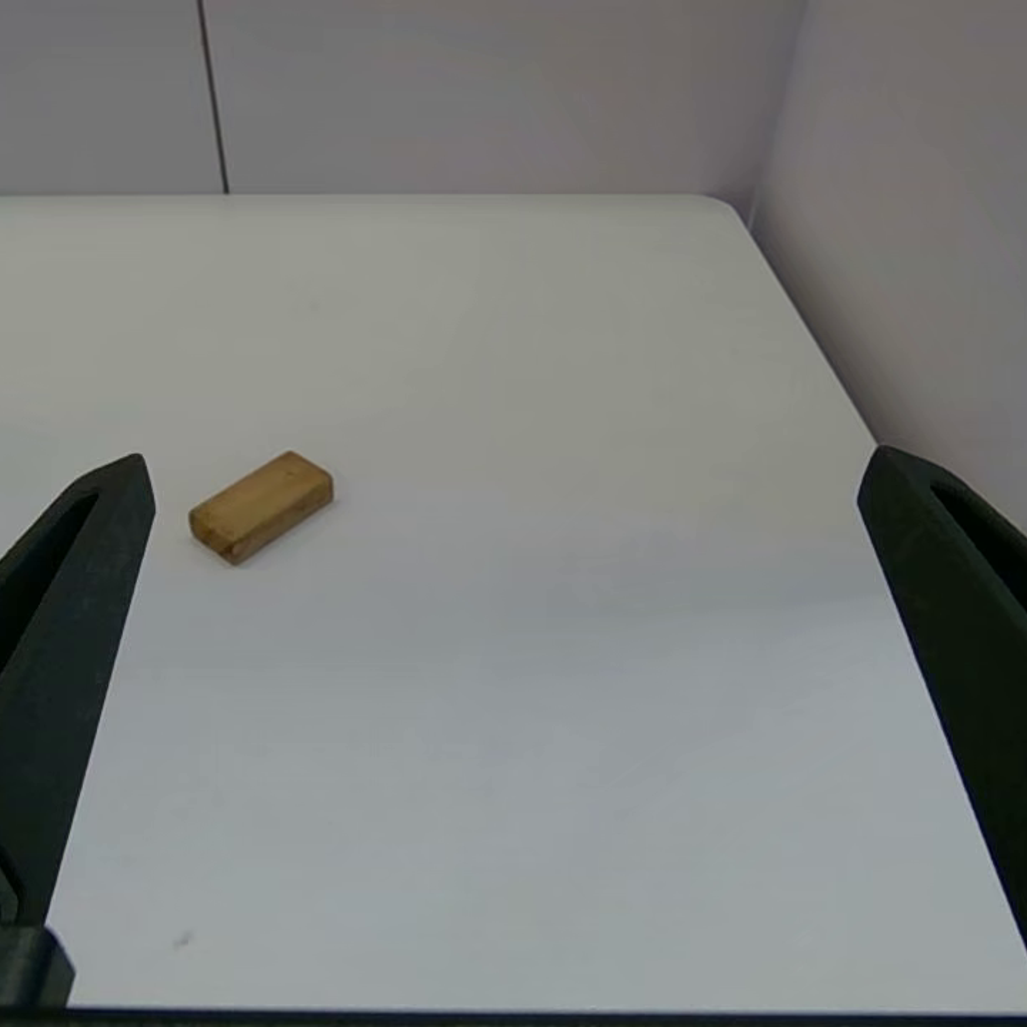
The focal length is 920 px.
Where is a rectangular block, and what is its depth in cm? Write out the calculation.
Pixel: (263, 504)
Endpoints: (203, 544), (325, 469)
Size in the image = √((325 - 203)² + (544 - 469)²) = 143 px
Actual size ≈ 6.3 cm
Distance from the camera = focal length × actual size / size in the image = 920 × 6.3 / 143 = 40.5 cm
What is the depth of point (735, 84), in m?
0.63
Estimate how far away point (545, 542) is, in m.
0.40
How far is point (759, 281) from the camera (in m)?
0.59
